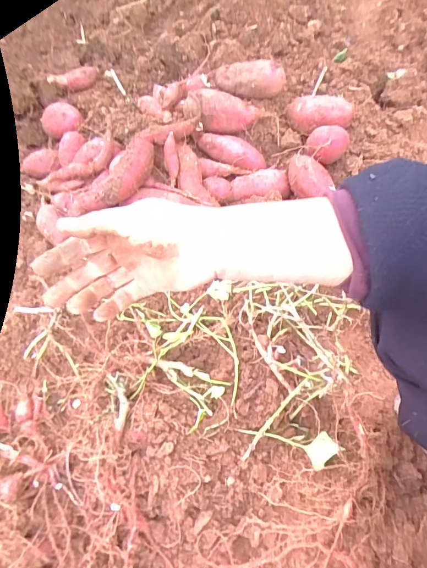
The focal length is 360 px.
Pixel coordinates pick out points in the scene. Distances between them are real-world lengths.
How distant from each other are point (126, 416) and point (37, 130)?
0.76 m

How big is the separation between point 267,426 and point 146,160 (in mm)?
522

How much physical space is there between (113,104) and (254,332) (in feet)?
2.23

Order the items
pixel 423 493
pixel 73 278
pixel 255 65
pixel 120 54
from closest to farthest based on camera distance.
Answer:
pixel 73 278
pixel 423 493
pixel 255 65
pixel 120 54

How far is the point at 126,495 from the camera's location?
1.764 ft

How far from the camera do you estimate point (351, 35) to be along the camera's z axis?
39.05 inches

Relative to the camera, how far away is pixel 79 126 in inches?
34.07

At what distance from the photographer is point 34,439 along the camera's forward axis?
1.848 ft

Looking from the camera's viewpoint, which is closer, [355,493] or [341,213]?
[341,213]

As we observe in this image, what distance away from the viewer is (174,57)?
2.939 feet

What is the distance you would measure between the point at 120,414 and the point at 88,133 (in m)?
0.66

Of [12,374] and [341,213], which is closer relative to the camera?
[341,213]

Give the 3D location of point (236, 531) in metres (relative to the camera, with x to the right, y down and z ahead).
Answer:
(0.034, 0.372, 0.548)

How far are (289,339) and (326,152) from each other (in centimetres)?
38.2

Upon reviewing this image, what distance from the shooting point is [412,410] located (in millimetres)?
526

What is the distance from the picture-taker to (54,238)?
682mm

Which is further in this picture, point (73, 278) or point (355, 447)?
point (355, 447)

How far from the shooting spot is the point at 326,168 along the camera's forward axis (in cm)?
77.8

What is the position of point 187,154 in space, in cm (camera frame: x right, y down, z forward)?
(-5.2, -26.1, 73.1)

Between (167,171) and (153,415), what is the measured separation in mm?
462

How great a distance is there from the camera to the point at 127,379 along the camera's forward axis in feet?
1.90

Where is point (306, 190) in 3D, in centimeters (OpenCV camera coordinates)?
(19.0, -19.0, 74.3)

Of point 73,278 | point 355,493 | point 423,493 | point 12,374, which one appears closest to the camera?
point 73,278
